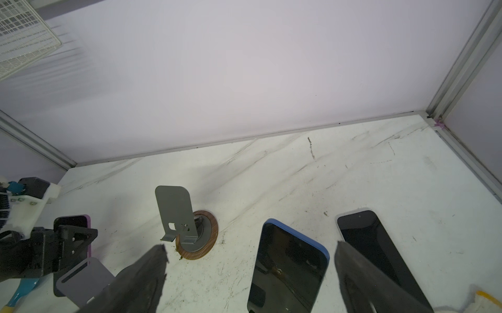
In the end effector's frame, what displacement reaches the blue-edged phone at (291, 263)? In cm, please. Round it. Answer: 5 cm right, then 9 cm down, then 5 cm forward
